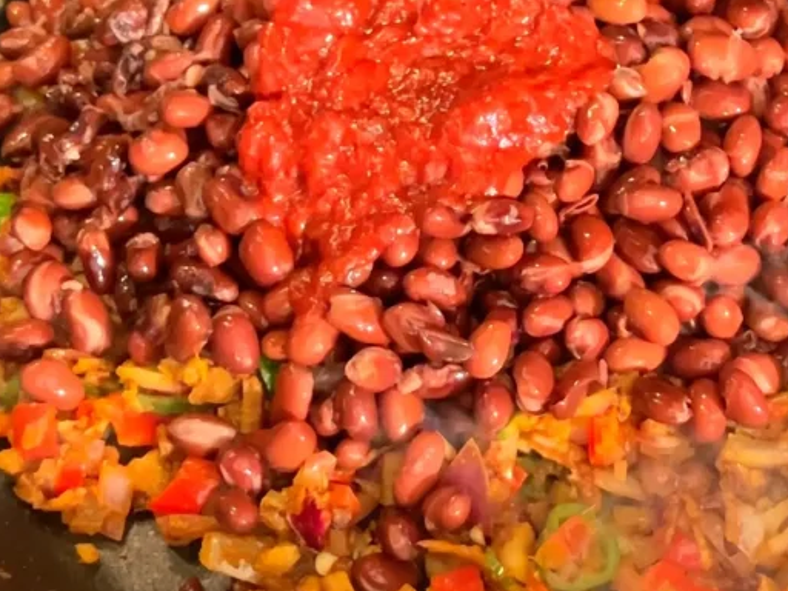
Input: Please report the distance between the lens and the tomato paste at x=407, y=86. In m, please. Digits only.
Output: 0.462
